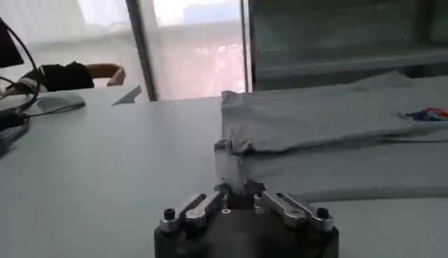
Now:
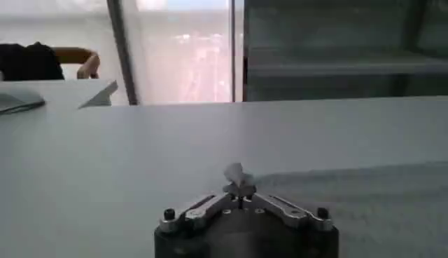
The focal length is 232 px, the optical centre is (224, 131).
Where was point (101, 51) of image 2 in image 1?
[127, 65]
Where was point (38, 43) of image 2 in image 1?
[74, 62]
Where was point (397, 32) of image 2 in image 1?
[408, 27]
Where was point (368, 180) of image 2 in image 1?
[335, 139]
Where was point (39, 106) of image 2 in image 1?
[80, 107]
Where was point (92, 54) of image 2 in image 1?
[118, 68]
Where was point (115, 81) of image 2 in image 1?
[139, 86]
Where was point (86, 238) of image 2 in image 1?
[121, 178]
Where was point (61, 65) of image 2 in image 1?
[94, 80]
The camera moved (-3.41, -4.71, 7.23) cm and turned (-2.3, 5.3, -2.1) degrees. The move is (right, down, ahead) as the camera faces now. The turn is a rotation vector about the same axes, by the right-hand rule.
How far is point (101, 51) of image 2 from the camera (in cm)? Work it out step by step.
Same point in image 1: (127, 65)
Lens distortion: small
Corrected for the turn = (127, 65) rotated by (2.3, -5.3, 2.1) degrees = (102, 47)
Disparity in y = 47 - 51 = -4 px, too small to triangulate
Depth by eye: about 149.1 cm
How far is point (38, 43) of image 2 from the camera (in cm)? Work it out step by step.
Same point in image 1: (74, 62)
Lens distortion: small
Corrected for the turn = (74, 62) rotated by (2.3, -5.3, 2.1) degrees = (42, 40)
Disparity in x = 42 - 38 = 4 px, too small to triangulate
Depth by eye: about 129.2 cm
